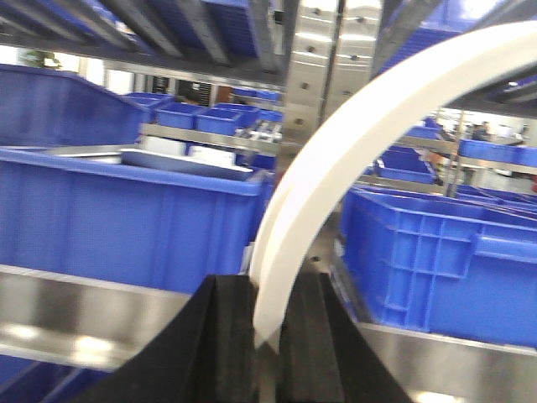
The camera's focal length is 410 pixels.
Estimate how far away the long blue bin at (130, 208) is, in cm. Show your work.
Physical size ≈ 15.3 cm
Edge pixels: (124, 282), (134, 167)
Apparent size = √((134 - 124)² + (282 - 167)²) = 115 px
Distance = focal length · physical size / apparent size = 410 · 15.3 / 115 = 54.5 cm
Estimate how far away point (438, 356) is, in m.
0.50
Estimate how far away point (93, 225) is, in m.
0.51
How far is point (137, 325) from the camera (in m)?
0.53
